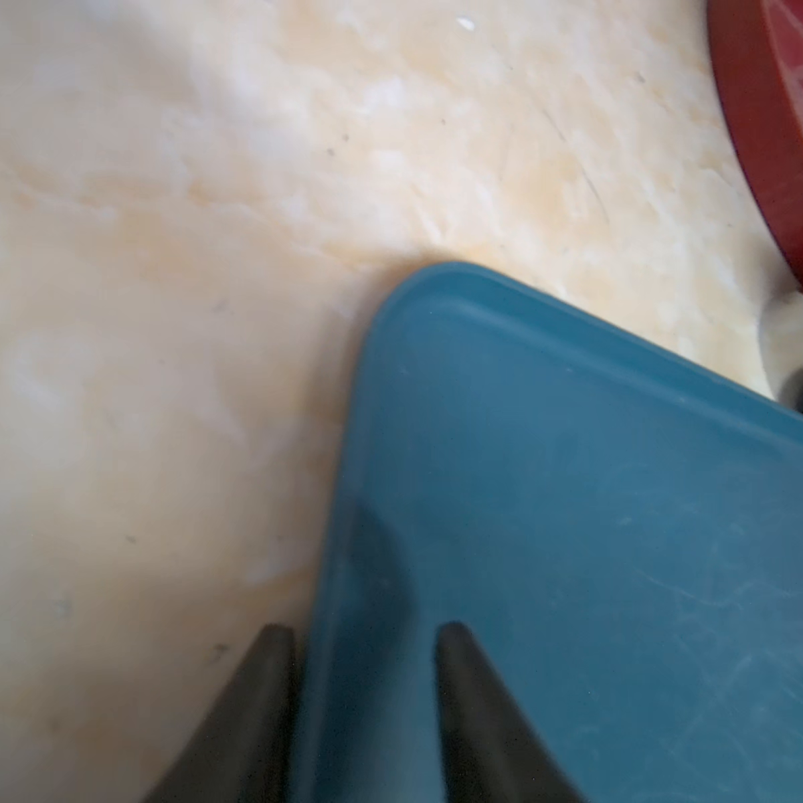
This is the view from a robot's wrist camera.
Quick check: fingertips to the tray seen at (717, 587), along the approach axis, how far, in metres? That'd be 0.043 metres.
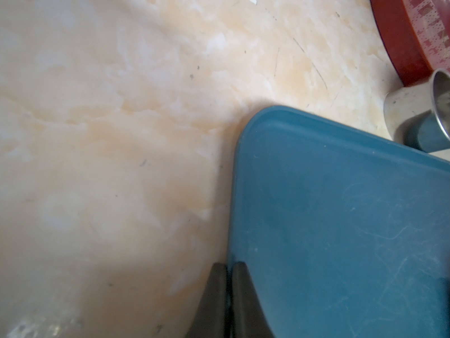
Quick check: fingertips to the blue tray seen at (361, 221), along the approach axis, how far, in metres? That'd be 0.044 metres.
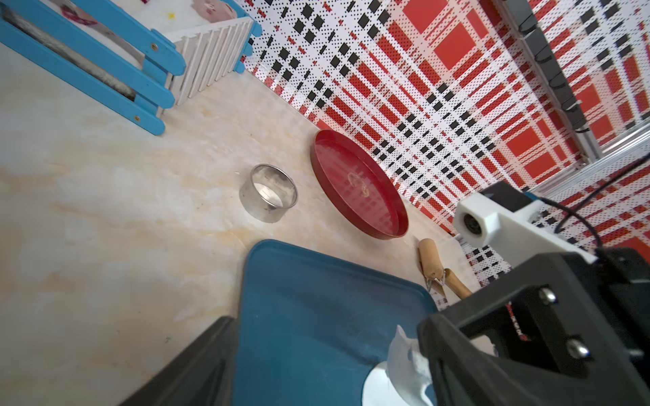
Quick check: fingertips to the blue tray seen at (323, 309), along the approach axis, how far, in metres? That'd be 0.125 metres.
